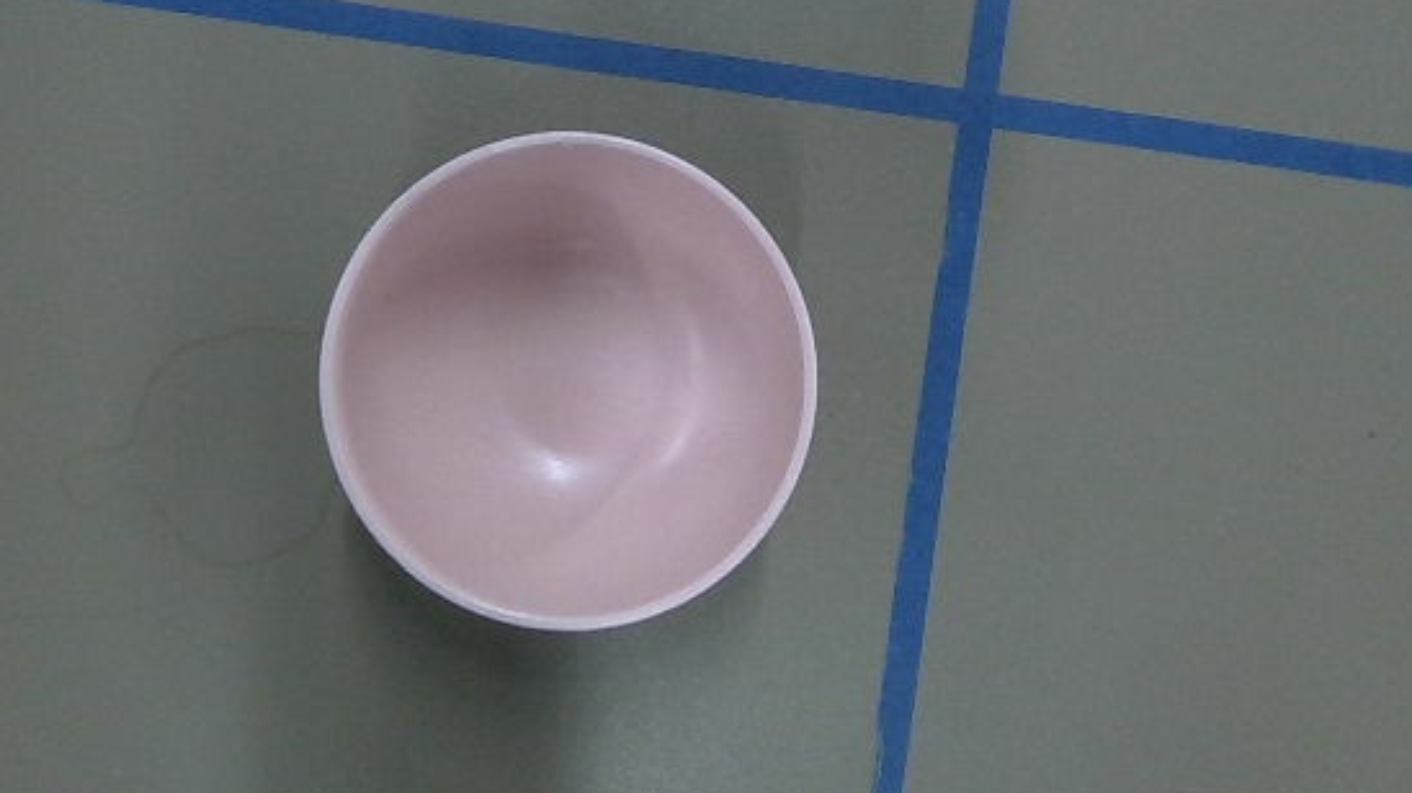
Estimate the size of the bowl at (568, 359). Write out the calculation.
Actual size ~ 12.2 cm
Endpoints: (568, 132), (568, 629)
Apparent size = 629 - 132 = 497 px
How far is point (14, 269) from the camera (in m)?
0.35
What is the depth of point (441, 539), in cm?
30.6
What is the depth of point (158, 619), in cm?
34.9
